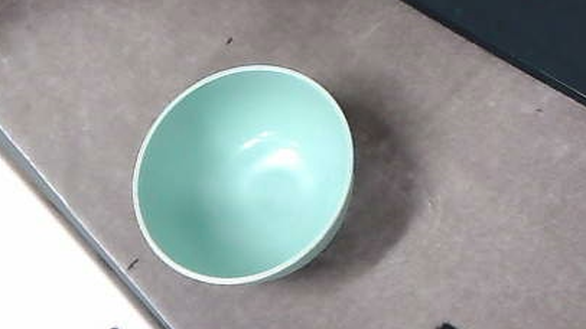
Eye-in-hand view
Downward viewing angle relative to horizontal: 62°
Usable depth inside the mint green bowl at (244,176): 5.5 cm
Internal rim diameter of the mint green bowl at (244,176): 11.2 cm
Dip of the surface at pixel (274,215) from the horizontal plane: 6°
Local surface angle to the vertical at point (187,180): 28°
